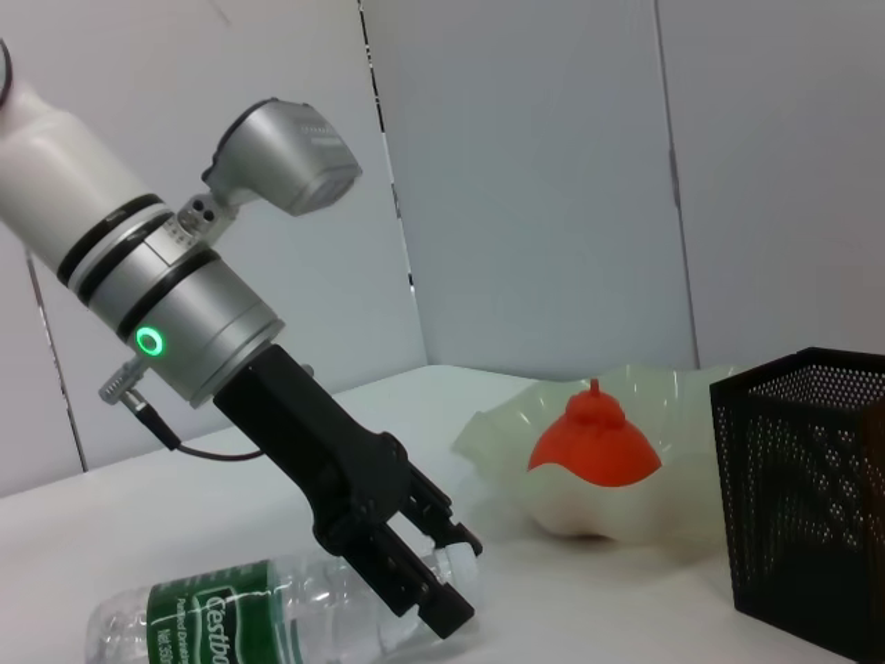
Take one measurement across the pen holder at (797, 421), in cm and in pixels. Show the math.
Real span ≈ 12.5 cm
Edge pixels: (797, 354), (797, 635)
Span in pixels = 635 − 354 = 281 px
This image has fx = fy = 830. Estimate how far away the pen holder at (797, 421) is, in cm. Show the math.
Distance = focal length × real span / span in pixels = 830 × 12.5 / 281 = 36.9 cm
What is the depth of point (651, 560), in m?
0.457
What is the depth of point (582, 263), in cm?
79.7
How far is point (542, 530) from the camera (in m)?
0.519
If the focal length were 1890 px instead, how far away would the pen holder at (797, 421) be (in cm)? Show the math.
Distance = focal length × real span / span in pixels = 1890 × 12.5 / 281 = 84.1 cm
